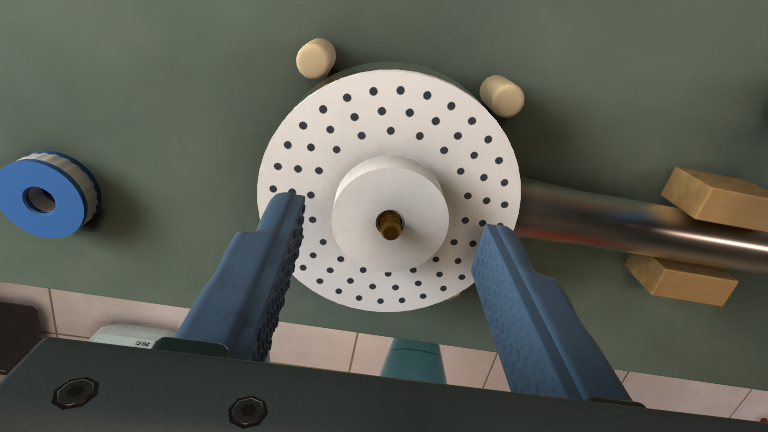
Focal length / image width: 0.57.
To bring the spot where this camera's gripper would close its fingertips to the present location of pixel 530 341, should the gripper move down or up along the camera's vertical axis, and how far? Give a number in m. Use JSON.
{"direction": "down", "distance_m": 0.023}

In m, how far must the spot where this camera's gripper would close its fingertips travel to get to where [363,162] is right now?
0.04

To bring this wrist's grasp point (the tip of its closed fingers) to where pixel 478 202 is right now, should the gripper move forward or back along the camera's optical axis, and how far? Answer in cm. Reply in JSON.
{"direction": "forward", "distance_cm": 3.3}

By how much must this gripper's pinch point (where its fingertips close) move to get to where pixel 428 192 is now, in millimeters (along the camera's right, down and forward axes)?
(14, -15, 15)

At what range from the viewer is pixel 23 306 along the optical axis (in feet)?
4.26

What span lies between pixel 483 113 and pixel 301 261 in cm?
10.0

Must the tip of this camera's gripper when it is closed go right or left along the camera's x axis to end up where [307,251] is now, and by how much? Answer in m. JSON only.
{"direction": "left", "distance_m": 0.036}

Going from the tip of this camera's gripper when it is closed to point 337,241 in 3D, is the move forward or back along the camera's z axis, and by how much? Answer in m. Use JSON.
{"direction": "forward", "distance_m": 0.024}

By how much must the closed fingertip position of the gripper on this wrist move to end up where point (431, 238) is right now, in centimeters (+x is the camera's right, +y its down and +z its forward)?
(1.6, 0.3, 2.4)

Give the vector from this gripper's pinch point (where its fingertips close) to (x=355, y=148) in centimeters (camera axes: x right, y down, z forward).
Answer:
(-1.4, -3.3, 2.2)

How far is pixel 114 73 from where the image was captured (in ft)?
0.65

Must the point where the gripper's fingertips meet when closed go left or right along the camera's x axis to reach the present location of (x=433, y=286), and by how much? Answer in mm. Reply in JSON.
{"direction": "right", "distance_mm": 20}

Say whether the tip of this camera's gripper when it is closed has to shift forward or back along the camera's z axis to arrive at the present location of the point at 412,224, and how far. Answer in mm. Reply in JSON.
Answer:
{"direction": "forward", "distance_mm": 21}

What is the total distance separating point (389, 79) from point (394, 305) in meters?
0.10

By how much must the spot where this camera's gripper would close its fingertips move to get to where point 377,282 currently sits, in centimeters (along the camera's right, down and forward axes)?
(-0.6, 2.4, 5.0)

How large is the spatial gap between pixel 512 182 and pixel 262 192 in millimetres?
103

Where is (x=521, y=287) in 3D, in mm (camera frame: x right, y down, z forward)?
(37, 19, 118)

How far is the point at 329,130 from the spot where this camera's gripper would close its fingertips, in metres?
0.05

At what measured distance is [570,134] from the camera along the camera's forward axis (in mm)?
213

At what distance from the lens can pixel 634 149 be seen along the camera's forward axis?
0.712 ft
